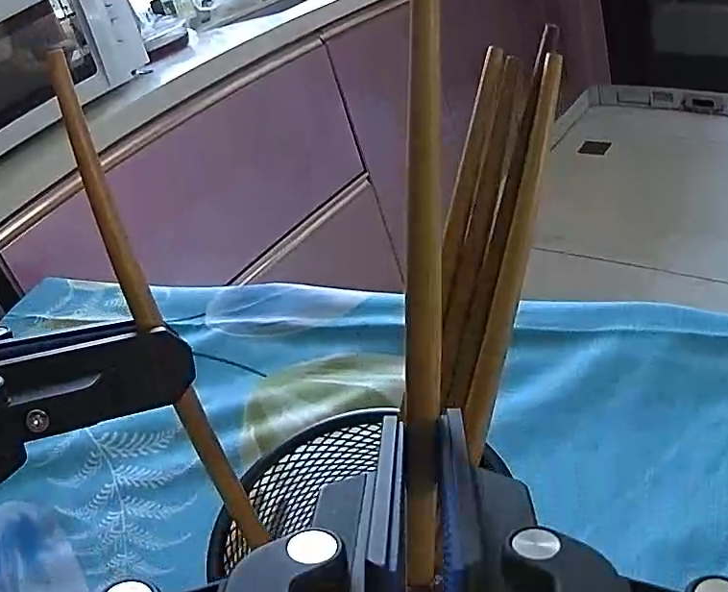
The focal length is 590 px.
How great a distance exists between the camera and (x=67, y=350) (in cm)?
11.6

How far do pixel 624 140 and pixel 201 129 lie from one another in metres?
1.596

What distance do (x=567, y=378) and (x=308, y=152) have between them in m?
0.921

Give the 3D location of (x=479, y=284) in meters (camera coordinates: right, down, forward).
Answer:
(0.029, -0.003, 0.148)

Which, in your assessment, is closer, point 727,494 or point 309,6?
point 727,494

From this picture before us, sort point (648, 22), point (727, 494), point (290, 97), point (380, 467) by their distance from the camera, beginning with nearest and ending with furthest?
point (380, 467) < point (727, 494) < point (290, 97) < point (648, 22)

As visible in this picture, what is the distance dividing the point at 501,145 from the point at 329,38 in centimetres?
106.7

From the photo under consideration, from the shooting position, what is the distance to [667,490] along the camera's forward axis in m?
0.220

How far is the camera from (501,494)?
9.3 cm

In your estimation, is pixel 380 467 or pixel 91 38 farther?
pixel 91 38

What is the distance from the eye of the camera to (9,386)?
4.24 inches

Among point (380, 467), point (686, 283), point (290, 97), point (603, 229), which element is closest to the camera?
point (380, 467)

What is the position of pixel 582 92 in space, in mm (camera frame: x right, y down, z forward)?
(862, -815, 2144)

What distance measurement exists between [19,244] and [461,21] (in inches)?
48.00

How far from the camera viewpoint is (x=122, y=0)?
94.3cm

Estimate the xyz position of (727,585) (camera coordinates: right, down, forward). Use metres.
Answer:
(0.048, 0.039, 0.061)

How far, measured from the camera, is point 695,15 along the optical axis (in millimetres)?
1721

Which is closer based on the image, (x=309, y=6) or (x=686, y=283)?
(x=309, y=6)

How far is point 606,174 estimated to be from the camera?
5.869ft

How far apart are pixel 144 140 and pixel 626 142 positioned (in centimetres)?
170.2

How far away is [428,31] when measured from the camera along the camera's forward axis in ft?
0.359

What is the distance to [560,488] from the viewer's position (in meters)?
0.240

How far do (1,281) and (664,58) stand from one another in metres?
2.226
